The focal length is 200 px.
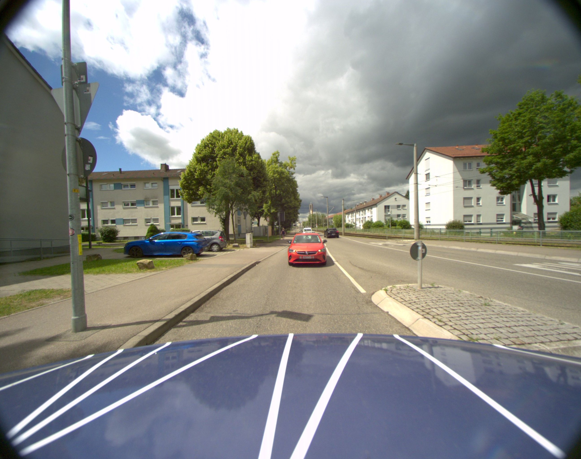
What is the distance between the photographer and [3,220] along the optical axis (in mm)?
10447

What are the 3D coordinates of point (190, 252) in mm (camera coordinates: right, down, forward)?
(-5603, 1127, 11265)

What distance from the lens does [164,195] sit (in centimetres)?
2976

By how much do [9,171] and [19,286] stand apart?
9.55m

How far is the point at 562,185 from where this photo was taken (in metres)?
30.6

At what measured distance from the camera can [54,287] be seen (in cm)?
603

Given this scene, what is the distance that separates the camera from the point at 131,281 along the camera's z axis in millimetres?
6660

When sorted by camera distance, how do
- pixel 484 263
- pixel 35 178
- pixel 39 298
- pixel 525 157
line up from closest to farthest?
pixel 39 298 < pixel 484 263 < pixel 35 178 < pixel 525 157

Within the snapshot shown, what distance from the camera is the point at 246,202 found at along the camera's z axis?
19.6 metres

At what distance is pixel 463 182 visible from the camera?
31295 mm

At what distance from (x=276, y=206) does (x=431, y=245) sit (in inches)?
1169

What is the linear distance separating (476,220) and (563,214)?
833cm

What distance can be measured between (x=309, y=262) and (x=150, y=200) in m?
31.0

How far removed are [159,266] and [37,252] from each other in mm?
9413

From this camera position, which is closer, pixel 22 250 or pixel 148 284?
pixel 148 284

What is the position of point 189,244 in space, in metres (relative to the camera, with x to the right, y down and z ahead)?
(-5.64, 0.70, 11.30)

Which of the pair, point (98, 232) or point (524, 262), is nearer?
point (524, 262)

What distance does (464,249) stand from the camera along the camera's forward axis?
41.9 ft

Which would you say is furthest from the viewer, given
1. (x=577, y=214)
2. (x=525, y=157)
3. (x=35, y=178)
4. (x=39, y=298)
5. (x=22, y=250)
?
(x=577, y=214)

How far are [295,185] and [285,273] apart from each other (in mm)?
35186

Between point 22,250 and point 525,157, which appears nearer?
point 22,250

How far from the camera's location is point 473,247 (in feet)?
41.3

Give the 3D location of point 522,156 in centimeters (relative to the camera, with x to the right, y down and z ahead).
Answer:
(2219, -719, 1961)
